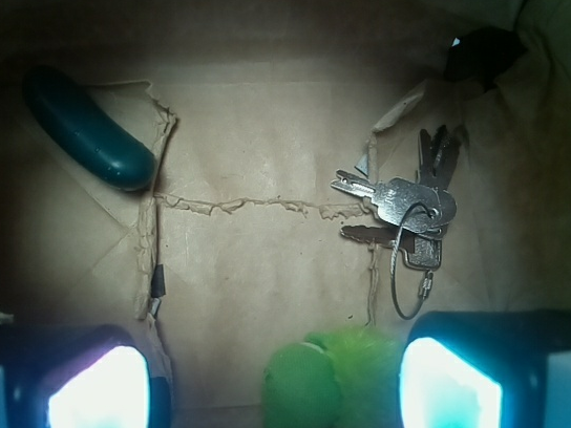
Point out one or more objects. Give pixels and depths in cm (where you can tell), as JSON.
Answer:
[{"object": "green plush toy", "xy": [309, 389], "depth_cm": 12.6}, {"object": "thin wire ring", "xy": [410, 210]}]

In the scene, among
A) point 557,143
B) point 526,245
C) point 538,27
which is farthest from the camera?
point 526,245

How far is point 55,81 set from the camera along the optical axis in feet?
0.46

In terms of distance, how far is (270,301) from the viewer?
0.519 feet

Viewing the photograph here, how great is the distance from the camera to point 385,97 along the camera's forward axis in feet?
0.60

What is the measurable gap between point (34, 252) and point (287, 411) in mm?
129

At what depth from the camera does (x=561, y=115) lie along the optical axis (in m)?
0.13

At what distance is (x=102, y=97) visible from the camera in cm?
15.8

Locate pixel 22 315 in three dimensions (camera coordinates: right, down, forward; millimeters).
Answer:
(-116, 45, 140)

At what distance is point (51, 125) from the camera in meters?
0.14

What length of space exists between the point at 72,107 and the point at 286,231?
108 mm

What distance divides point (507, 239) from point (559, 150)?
48mm

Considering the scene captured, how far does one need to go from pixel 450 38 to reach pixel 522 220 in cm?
9.5

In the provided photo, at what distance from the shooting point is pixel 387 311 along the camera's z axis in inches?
6.44

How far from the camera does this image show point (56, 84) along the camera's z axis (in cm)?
14.1

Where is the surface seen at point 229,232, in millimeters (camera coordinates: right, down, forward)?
(-26, 8, 161)

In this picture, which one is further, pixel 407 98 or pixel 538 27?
pixel 407 98

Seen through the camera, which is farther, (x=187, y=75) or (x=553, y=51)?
(x=187, y=75)
